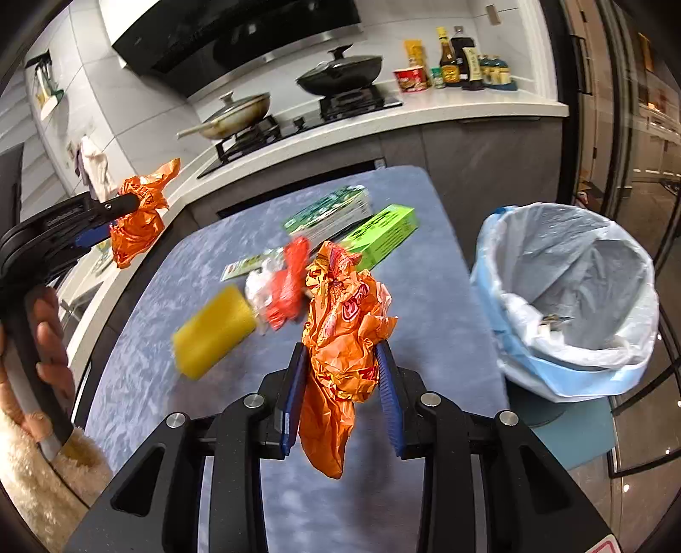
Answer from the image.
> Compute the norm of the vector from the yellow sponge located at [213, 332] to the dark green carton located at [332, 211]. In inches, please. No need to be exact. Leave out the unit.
8
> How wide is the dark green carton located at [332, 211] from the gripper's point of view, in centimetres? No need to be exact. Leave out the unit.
5
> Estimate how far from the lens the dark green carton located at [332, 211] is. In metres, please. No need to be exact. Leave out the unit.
0.34
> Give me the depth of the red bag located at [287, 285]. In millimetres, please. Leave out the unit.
276
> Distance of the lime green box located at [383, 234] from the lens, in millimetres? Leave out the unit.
300
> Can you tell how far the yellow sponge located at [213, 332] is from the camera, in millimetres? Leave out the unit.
283
